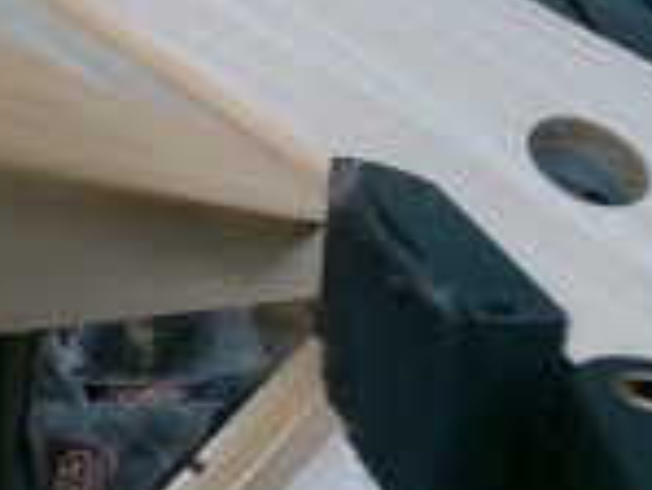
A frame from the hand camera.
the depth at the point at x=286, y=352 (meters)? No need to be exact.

0.25 m

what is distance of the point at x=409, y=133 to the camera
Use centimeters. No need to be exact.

41 cm

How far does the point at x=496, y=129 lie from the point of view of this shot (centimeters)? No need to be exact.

42 cm

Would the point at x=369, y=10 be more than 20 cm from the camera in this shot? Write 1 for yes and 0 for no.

1

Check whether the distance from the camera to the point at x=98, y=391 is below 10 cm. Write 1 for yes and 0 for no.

0

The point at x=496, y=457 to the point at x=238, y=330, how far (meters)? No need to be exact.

0.17 m

